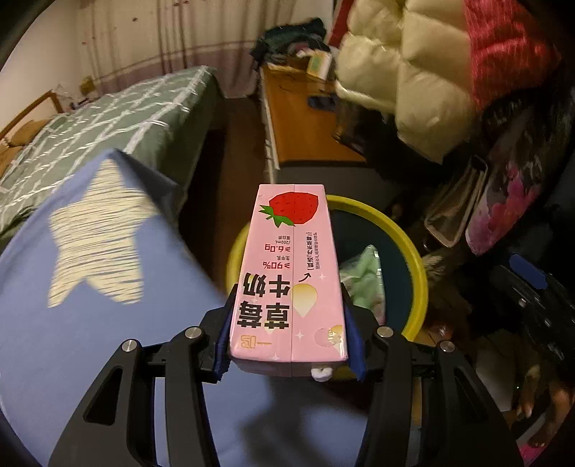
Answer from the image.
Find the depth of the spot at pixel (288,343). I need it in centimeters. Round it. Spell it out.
Eight centimetres.
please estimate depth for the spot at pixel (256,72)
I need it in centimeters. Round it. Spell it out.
Two hundred thirteen centimetres.
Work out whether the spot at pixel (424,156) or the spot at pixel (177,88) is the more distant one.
The spot at pixel (177,88).
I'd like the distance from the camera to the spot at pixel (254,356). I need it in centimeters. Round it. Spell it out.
Seven centimetres.
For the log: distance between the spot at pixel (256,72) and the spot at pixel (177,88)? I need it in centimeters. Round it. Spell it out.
One hundred fifty-one centimetres.
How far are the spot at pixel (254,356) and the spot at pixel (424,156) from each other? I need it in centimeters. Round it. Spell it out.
Thirty-six centimetres.
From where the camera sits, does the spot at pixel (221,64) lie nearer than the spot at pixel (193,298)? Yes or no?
No.
